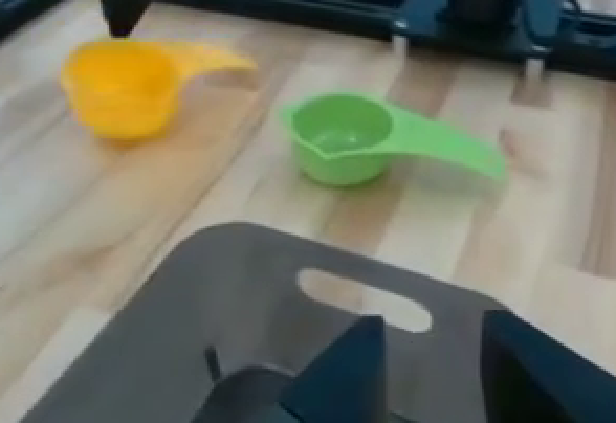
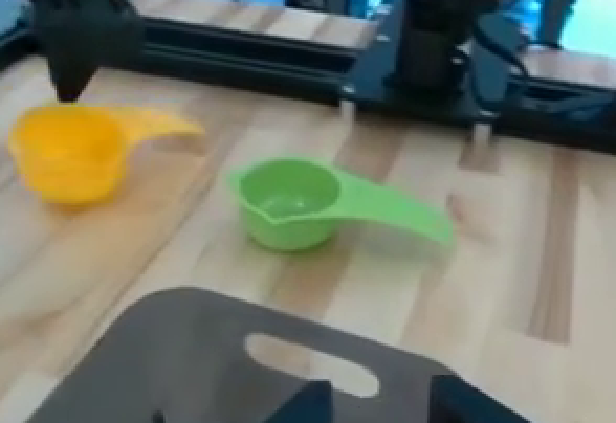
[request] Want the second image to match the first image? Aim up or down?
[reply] down
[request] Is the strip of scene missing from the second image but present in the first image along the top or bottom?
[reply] bottom
